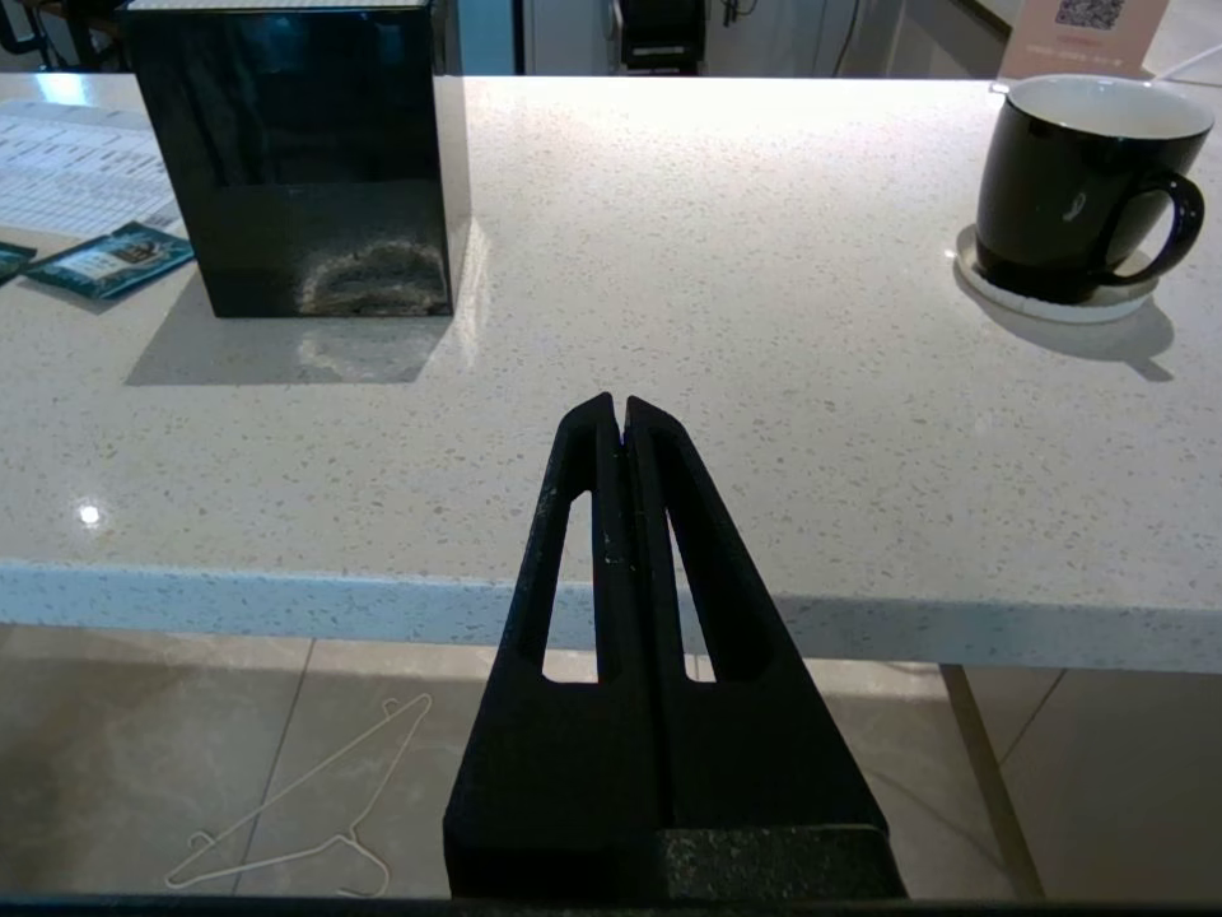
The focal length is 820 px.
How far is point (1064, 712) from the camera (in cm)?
101.0
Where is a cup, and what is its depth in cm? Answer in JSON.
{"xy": [1099, 135], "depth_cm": 38.6}
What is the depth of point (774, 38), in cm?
179.2
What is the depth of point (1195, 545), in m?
0.323
